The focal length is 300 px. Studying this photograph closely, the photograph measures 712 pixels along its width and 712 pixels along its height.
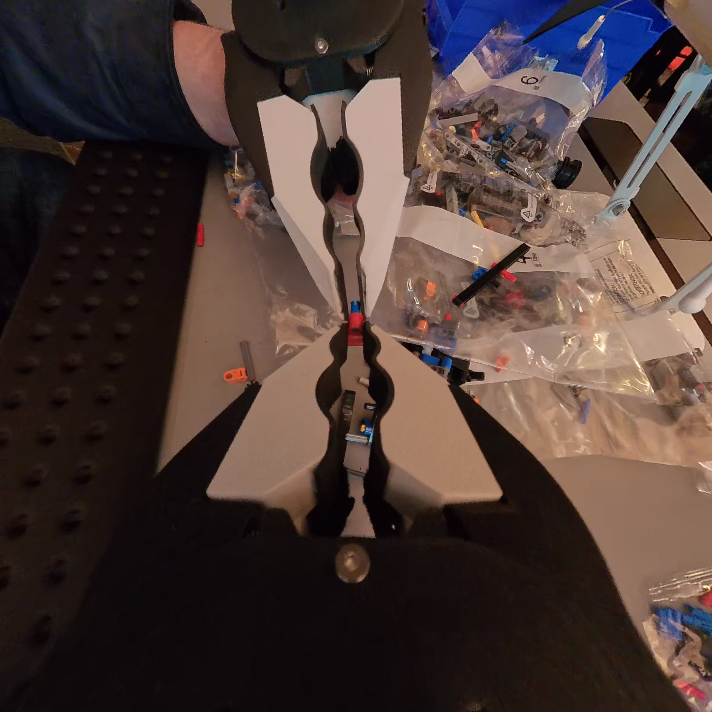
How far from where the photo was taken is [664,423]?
250mm

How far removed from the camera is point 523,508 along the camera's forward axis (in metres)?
0.062

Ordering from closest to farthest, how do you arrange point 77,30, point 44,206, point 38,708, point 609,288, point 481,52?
point 38,708
point 77,30
point 609,288
point 44,206
point 481,52

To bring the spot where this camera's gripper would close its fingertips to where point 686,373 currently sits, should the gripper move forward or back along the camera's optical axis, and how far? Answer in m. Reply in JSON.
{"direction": "forward", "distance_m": 0.101}

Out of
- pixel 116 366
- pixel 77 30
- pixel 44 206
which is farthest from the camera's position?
pixel 44 206

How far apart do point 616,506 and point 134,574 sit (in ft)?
0.968

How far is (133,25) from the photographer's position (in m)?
0.208

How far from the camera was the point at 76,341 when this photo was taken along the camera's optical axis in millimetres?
189

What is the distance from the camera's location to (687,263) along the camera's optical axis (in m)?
0.356

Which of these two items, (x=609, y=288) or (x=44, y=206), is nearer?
(x=609, y=288)

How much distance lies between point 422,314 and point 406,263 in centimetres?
5.2

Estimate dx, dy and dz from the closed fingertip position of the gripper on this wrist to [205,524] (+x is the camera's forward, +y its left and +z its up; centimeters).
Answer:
(-9.4, 3.0, -4.8)

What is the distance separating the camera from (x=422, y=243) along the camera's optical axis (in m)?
0.264

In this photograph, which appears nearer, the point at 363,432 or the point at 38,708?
the point at 38,708

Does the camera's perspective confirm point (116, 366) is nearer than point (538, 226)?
Yes

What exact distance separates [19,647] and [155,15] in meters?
0.369

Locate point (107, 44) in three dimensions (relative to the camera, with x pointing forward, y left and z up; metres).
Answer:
(0.212, 0.176, 0.221)

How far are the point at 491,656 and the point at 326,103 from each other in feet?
0.666

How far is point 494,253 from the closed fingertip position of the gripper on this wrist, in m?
0.190

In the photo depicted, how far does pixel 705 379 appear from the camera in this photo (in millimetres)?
248

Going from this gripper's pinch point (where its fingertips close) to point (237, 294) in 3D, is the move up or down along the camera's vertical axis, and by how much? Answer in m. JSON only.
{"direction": "up", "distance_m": 0.035}

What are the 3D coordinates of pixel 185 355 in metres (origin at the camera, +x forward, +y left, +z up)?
(0.218, 0.124, 0.001)

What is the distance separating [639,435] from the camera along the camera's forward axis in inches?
9.63

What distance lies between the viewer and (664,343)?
0.257 metres

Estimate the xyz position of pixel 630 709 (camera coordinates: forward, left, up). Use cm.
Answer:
(3.6, -3.4, -4.3)

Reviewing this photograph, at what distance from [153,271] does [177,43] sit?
6.32 inches

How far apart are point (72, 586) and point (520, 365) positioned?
30.7 cm
